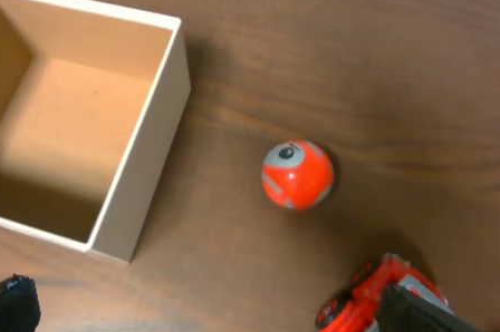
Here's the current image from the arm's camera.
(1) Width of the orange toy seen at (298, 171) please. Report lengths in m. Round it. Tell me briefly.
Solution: Looks like 0.06 m.
